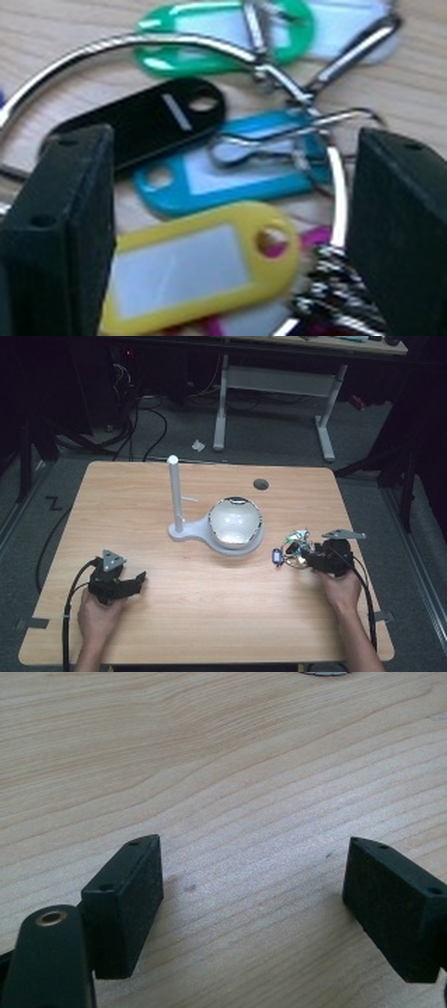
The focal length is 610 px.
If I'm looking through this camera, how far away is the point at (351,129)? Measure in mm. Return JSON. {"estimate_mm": 151}
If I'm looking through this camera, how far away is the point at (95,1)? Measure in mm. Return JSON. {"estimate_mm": 168}
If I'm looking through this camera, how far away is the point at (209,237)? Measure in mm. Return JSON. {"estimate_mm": 130}
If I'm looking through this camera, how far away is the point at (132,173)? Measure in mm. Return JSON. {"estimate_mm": 141}
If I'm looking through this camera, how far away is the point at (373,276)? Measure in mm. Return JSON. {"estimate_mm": 95}
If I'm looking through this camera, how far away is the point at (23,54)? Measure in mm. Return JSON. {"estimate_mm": 159}
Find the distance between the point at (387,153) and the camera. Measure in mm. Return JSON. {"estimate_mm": 93}
